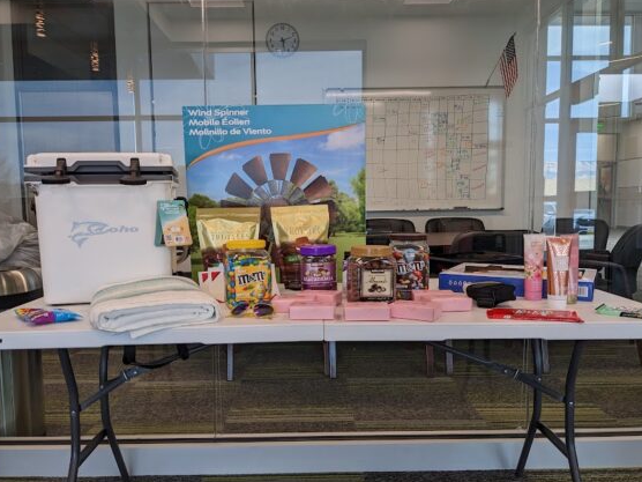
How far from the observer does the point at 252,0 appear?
397cm

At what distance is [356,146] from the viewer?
5.08ft

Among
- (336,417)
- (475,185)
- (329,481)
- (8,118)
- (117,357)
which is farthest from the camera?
(475,185)

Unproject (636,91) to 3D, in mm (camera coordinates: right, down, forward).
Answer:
(2822, -1332, 3928)

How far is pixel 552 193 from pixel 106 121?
4316mm

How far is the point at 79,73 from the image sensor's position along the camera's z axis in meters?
3.77

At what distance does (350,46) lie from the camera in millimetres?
4181

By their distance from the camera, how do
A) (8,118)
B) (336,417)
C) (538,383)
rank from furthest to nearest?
(8,118)
(336,417)
(538,383)

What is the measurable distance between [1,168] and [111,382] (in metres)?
3.37

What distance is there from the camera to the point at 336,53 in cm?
413

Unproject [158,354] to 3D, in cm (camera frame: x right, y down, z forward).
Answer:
(-106, 74, 285)

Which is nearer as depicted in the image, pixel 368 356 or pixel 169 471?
pixel 169 471

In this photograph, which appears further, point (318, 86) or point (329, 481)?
point (318, 86)

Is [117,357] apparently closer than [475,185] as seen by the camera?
Yes

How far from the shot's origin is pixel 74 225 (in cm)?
116

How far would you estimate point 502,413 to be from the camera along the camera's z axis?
7.22ft

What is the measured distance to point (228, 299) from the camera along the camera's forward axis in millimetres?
1132

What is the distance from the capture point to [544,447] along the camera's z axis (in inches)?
65.8

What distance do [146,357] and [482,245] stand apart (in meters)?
2.62

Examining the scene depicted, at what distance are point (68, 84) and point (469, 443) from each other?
13.2 feet

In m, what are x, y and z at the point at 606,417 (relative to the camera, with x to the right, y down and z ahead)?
(1.40, 0.87, 2.18)

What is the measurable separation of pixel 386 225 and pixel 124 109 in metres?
2.49

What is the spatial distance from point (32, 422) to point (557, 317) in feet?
6.69
